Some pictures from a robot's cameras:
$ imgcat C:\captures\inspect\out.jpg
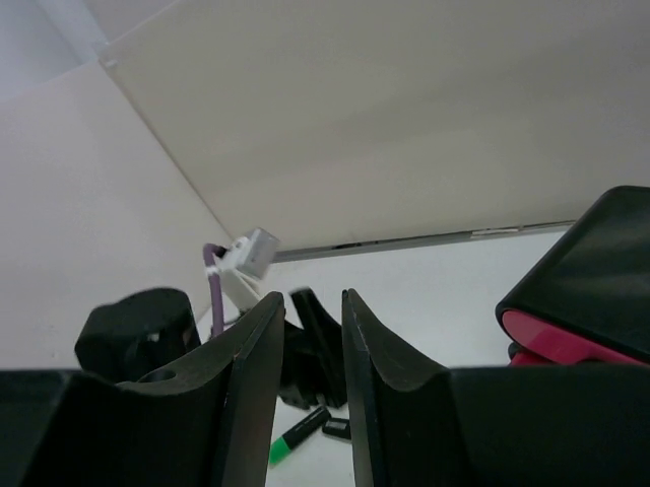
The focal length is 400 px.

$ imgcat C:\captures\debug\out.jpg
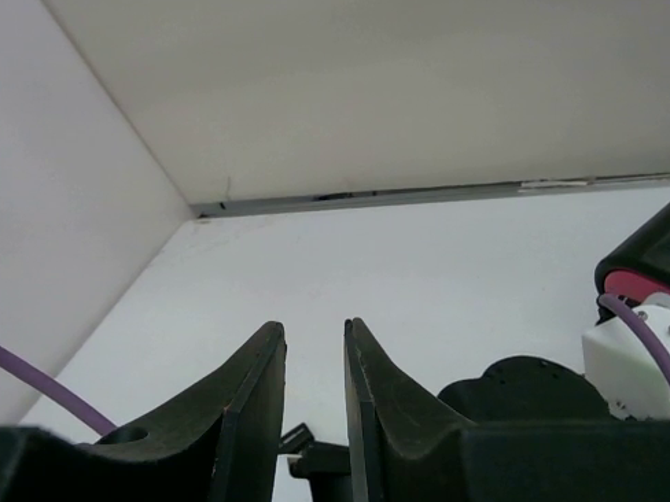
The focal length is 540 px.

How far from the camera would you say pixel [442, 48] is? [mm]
~644 mm.
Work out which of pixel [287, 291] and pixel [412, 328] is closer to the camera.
Pixel [412, 328].
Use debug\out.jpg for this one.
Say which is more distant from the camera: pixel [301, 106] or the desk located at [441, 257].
Pixel [301, 106].
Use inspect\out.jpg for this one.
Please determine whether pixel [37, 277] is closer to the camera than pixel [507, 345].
No.
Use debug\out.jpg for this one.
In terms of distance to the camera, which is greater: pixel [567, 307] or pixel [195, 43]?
Pixel [195, 43].
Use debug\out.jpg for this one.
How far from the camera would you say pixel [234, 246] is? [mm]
~870 mm.
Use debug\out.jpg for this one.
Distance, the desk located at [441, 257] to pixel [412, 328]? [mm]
~114 mm.
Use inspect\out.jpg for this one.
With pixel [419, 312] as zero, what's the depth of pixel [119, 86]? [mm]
~209 mm.
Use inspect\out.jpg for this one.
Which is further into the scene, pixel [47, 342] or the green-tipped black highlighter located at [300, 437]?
Pixel [47, 342].
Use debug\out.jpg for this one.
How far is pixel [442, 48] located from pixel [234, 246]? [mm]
~434 mm.
